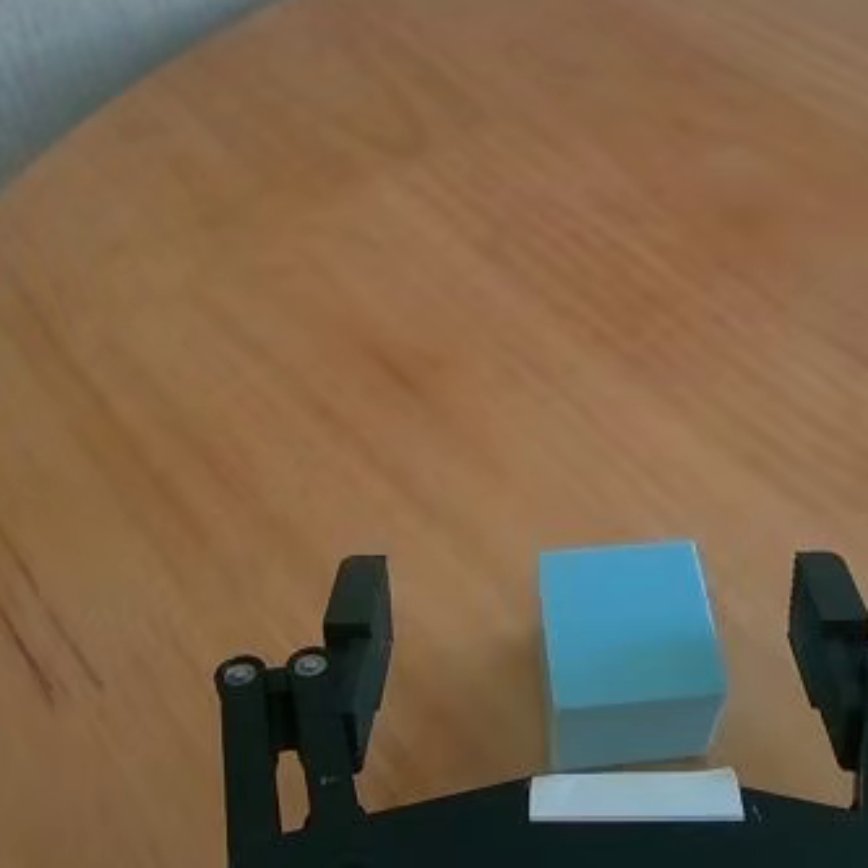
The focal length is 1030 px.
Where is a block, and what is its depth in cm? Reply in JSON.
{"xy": [634, 663], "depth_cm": 17.7}
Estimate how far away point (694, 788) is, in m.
0.114
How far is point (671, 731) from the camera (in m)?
0.183
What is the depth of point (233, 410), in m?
0.254
